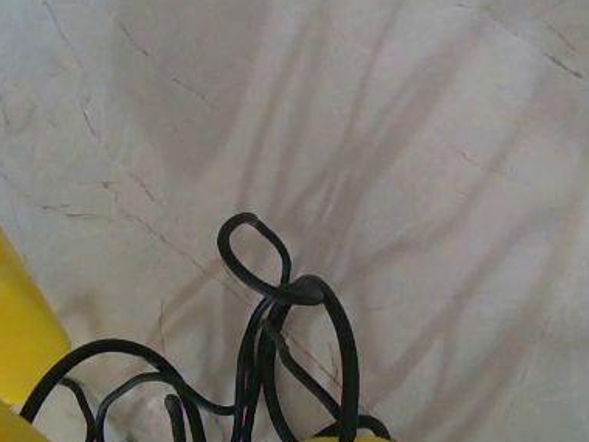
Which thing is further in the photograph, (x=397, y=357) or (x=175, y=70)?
(x=175, y=70)

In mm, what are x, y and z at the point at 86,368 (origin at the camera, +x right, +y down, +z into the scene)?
(-49, 35, 146)

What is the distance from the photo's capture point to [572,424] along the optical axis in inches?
4.22

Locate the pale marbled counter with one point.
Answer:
(546, 103)

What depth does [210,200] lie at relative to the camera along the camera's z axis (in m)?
0.144

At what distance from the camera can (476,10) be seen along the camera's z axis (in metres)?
0.132

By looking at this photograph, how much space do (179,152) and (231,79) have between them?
0.071 ft

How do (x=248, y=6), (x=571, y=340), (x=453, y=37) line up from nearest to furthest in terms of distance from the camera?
(x=571, y=340), (x=453, y=37), (x=248, y=6)

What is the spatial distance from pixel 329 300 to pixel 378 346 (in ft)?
0.047

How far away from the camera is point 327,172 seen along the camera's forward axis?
0.444 ft

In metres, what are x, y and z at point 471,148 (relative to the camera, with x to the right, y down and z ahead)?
(0.037, -0.015, 0.125)

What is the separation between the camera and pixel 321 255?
0.132 meters

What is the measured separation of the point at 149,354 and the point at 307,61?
76mm

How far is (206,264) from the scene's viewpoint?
0.462 feet

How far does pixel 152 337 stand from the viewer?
14.2 centimetres

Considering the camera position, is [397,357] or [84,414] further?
[84,414]

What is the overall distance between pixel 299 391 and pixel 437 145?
0.059 m

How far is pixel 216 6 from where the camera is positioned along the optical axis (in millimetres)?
156
